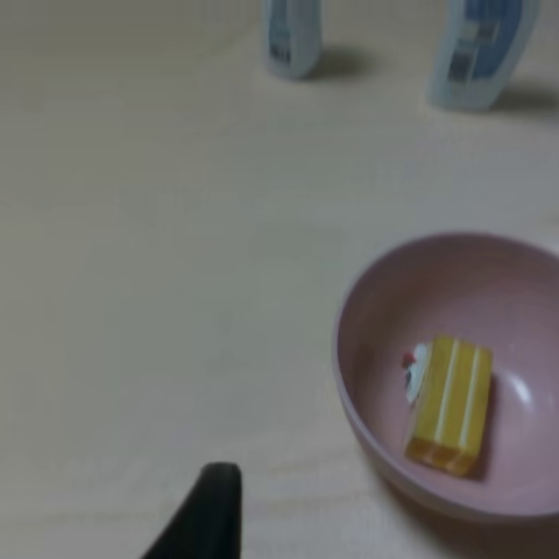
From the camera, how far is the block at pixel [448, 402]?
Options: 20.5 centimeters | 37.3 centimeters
37.3 centimeters
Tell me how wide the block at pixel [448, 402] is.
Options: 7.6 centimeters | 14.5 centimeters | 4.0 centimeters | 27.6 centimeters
4.0 centimeters
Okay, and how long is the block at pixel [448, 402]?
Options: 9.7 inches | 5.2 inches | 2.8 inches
2.8 inches
